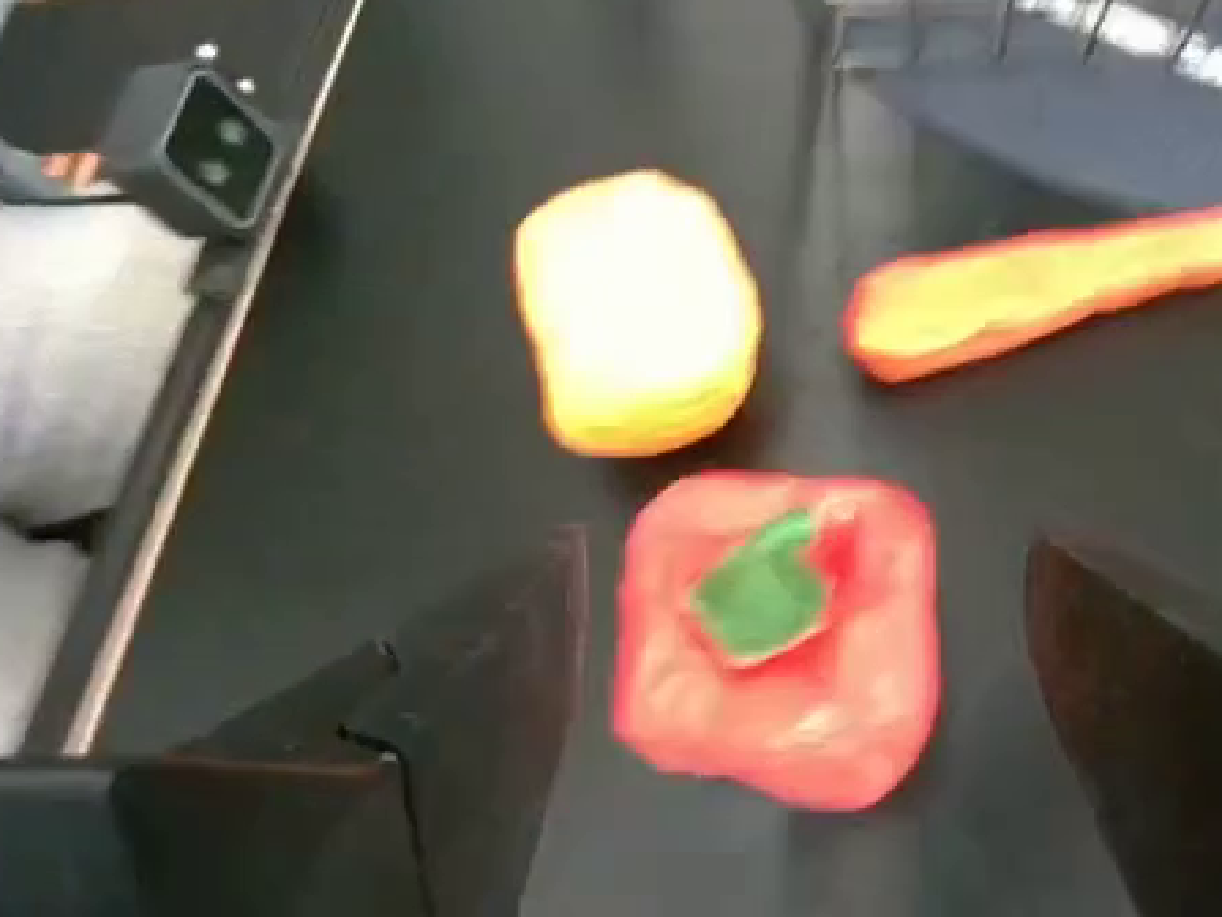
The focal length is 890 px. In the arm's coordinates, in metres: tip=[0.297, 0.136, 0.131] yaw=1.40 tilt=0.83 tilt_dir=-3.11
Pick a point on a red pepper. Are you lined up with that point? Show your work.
Red pepper: at (778, 648)
Where the gripper would land, going straight down: (863, 668)
Gap right in the picture ≈ -0.016 m
Gap up in the picture ≈ 0.004 m
Picture right, in the arm's axes = (cos(yaw), sin(yaw)) = (cos(1.40), sin(1.40)) = (0.170, 0.985)
Picture up, in the arm's axes = (-sin(yaw), cos(yaw)) = (-0.985, 0.170)
Move = gap right * picture right + gap up * picture up = -0.016 * (0.170, 0.985) + 0.004 * (-0.985, 0.170) = (-0.007, -0.015) m
Goal = tip + move = (0.297, 0.136) + (-0.007, -0.015) = (0.290, 0.121) m
Length of the move = sqrt((-0.007)^2 + (-0.015)^2) = 0.017 m
Lined up (within 0.02 m)? 0.017 < 0.02, so yes
